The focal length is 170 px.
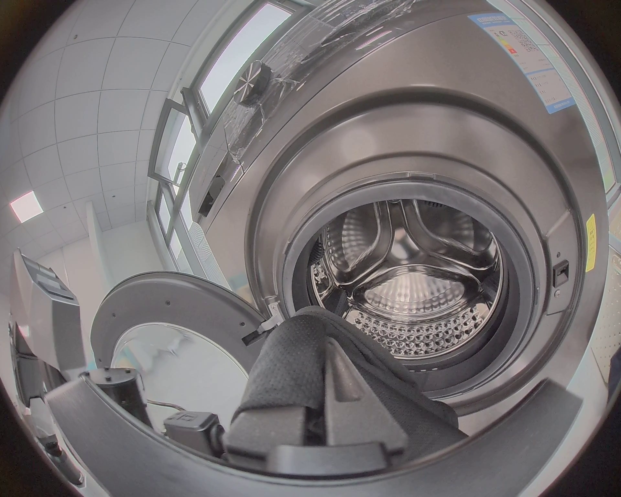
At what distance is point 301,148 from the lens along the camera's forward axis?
15.9 cm

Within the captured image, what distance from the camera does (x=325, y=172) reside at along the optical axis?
6.29 inches

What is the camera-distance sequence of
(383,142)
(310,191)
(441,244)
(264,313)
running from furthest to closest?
1. (441,244)
2. (264,313)
3. (310,191)
4. (383,142)

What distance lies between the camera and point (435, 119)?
0.091 meters

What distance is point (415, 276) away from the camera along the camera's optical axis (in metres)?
0.408

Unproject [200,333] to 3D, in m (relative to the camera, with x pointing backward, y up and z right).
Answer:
(-0.220, -0.137, -0.177)

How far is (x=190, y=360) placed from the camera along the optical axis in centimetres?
19.5

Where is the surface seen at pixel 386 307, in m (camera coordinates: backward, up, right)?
(-0.470, -0.184, 0.229)

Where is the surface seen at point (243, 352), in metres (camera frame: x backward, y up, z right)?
(-0.234, -0.171, -0.111)

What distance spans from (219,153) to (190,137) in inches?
79.98

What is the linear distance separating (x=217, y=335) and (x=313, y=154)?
0.288 meters

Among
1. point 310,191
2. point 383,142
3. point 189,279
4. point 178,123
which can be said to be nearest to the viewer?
point 383,142

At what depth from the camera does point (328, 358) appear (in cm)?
6.9

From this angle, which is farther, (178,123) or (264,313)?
(178,123)

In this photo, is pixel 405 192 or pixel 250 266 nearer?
pixel 405 192

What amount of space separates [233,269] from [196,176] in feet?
0.652

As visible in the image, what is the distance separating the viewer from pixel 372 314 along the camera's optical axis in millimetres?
490

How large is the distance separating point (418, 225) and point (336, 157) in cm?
31.3

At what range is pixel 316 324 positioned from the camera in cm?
8.4

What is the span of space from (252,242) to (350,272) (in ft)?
1.159

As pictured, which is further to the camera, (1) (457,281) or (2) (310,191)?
(1) (457,281)

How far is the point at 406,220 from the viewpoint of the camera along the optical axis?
1.205 ft

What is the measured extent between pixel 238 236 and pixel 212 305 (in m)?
0.118
